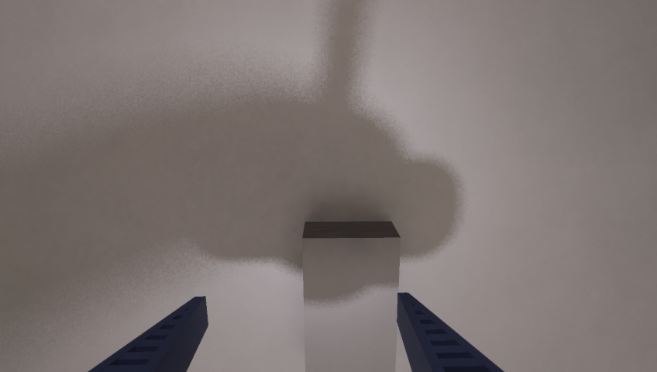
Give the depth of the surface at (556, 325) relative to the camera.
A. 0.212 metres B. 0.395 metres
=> A
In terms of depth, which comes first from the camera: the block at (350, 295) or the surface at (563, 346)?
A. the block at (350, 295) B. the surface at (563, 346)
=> A
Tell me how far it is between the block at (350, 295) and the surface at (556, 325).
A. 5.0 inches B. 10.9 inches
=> A
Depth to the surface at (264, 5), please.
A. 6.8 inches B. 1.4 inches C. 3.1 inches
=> A
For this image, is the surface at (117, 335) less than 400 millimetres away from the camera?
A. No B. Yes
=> B
